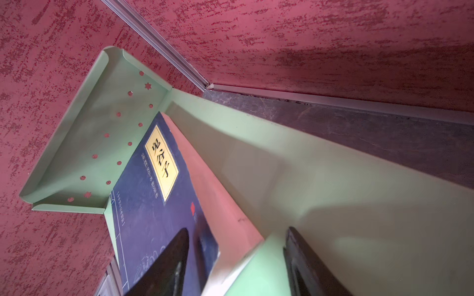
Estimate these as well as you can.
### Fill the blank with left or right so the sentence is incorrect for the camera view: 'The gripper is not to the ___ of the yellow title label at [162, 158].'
Right.

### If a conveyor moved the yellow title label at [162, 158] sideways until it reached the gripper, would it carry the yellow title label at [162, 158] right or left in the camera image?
Right.

